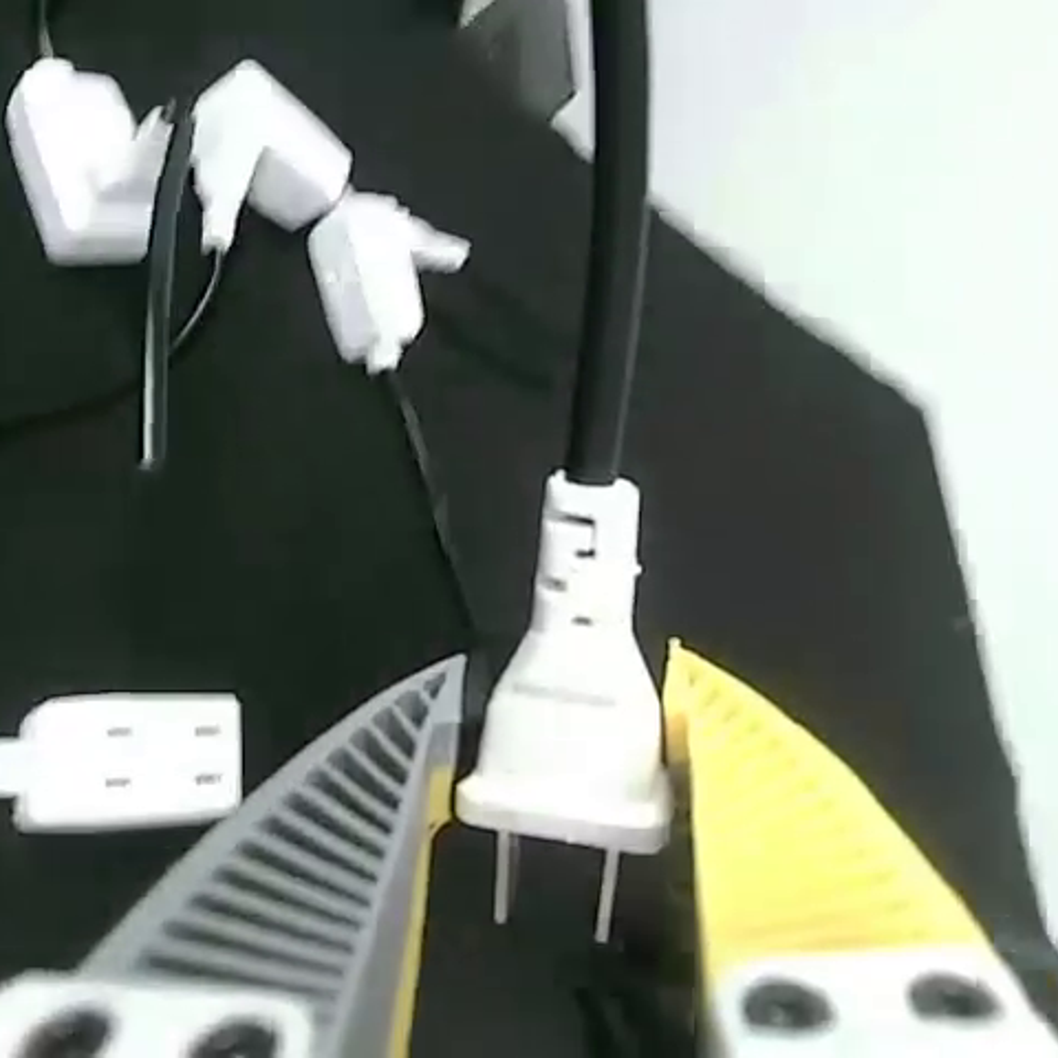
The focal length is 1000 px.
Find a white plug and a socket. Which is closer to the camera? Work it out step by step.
White plug: at (563, 739), depth ≈ 11.2 cm
Socket: at (117, 763), depth ≈ 25.0 cm
Comparison: 11.2 < 25.0
Closer to the camera: white plug
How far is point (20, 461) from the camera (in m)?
0.269
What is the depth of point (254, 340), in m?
0.338
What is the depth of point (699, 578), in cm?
48.2
